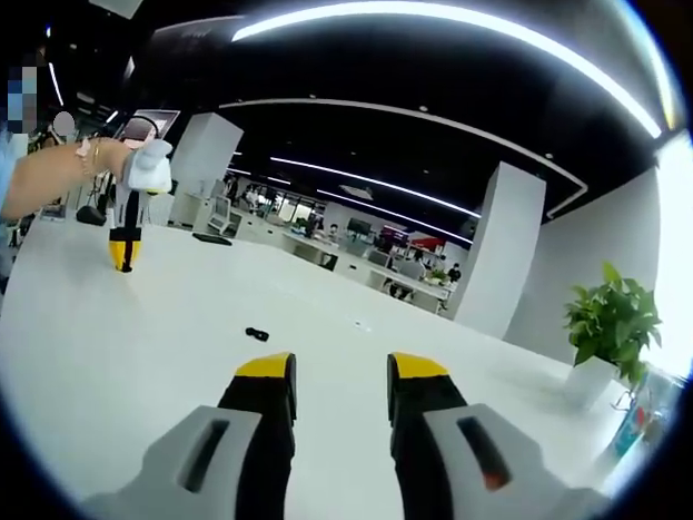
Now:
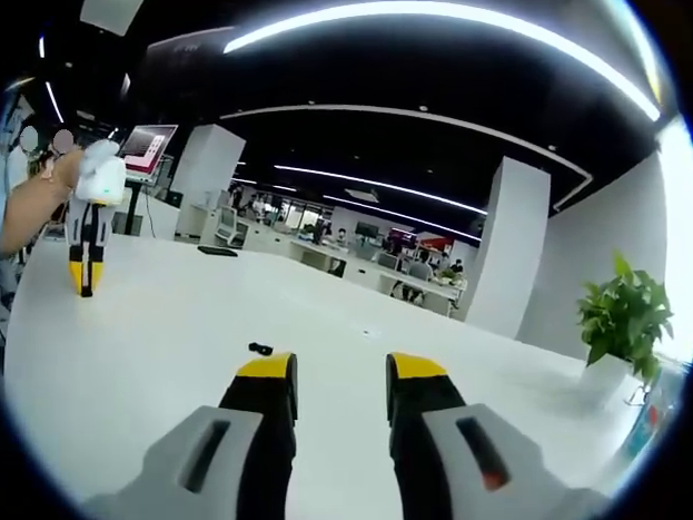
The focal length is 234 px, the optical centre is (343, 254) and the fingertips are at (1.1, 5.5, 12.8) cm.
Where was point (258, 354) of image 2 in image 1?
[255, 340]
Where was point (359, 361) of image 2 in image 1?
[355, 357]
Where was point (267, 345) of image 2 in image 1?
[263, 331]
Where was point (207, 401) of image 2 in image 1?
[204, 399]
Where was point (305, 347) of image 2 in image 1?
[301, 341]
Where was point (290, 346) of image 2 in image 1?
[287, 334]
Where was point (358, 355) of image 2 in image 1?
[354, 350]
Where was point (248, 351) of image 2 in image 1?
[245, 335]
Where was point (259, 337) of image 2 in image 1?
[255, 324]
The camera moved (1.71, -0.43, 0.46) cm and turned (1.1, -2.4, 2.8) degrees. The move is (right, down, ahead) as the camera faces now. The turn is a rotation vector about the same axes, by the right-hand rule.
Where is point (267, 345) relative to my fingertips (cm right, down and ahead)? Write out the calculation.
Match in image 1: (263, 331)
Lens distortion: too large to triangulate
Estimated depth ≈ 29.6 cm
Right of the camera ≈ -10.5 cm
Down from the camera ≈ 12.6 cm
Offset = (right, down, depth) − fingertips = (-10.5, 12.6, 29.6) − (1.1, 5.5, 12.8) = (-11.6, 7.1, 16.8) cm
Would the fingertips close on that exact spot? no
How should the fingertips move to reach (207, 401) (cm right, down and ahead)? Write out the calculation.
Match in image 1: (204, 399)
Lens distortion: too large to triangulate
Estimated depth ≈ 15.2 cm
Right of the camera ≈ -12.1 cm
Down from the camera ≈ 13.1 cm
Offset = (right, down, depth) − fingertips = (-12.1, 13.1, 15.2) − (1.1, 5.5, 12.8) = (-13.2, 7.6, 2.4) cm
Would the fingertips close on that exact spot? no
